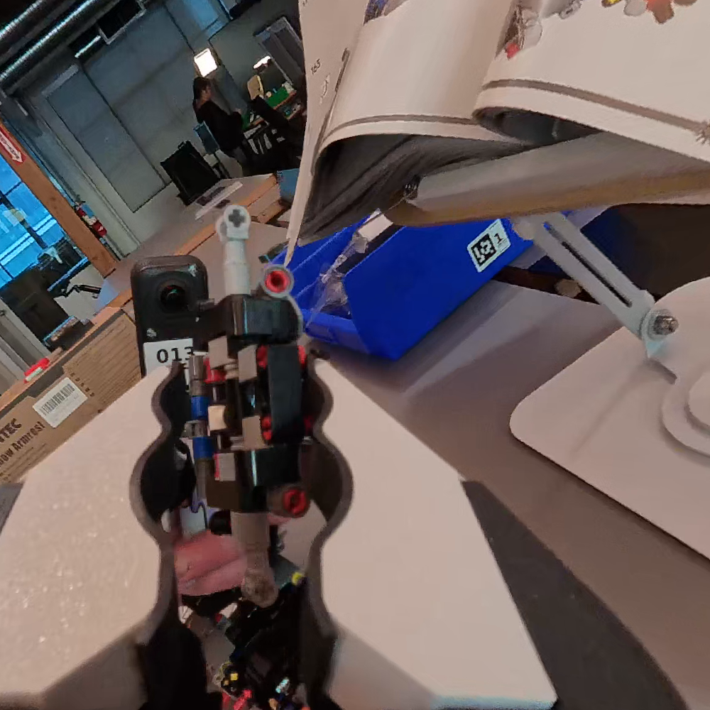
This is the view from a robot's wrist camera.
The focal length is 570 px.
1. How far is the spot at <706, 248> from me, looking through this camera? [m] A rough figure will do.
0.46
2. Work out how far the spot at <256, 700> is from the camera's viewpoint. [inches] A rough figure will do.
11
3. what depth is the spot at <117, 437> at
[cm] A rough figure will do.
9
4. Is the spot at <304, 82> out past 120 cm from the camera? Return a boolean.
True
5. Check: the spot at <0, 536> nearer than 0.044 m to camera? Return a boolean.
False
